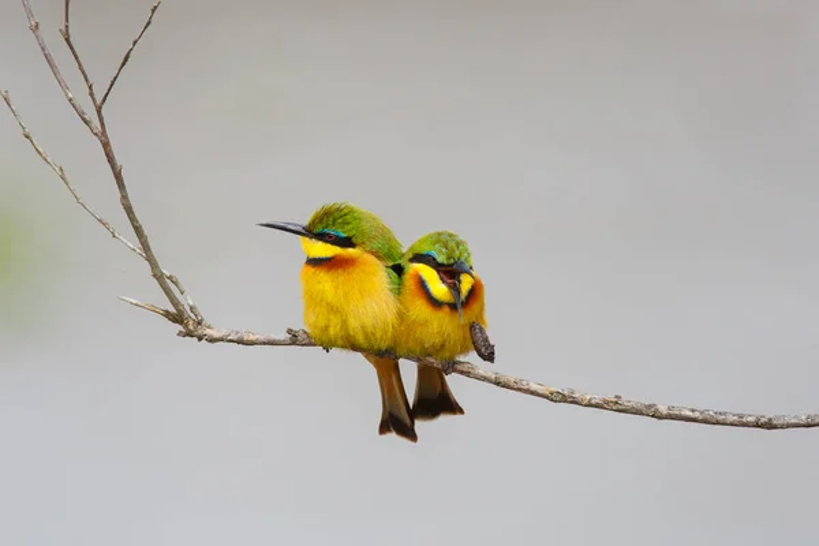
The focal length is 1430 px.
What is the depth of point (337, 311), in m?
0.695
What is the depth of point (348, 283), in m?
0.688
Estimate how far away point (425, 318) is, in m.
0.687
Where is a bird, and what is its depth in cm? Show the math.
Position in the image: (355, 295)
Edge pixels: (325, 205), (401, 437)
Apparent span = √((401 − 325)² + (437 − 205)²) = 244 px
Actual span ≈ 11.8 cm
Depth = focal length × actual span / apparent span = 1430 × 11.8 / 244 = 69.2 cm
